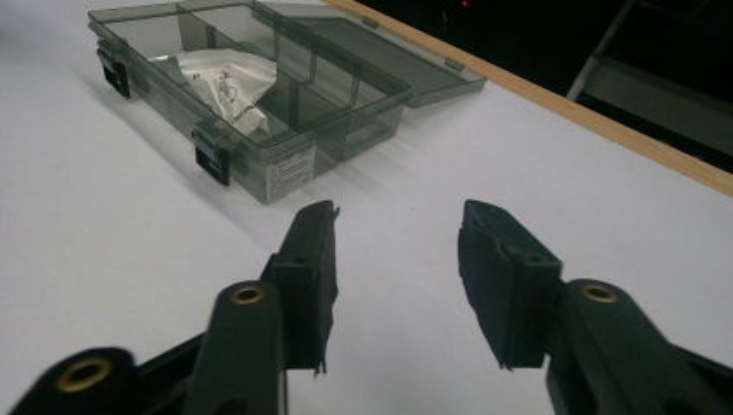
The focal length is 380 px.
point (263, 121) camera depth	22.3 centimeters
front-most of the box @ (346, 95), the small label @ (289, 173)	The small label
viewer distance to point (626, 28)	132.3 centimeters
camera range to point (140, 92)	26.3 centimeters
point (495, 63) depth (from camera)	160.0 centimeters
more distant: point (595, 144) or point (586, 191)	Point (595, 144)
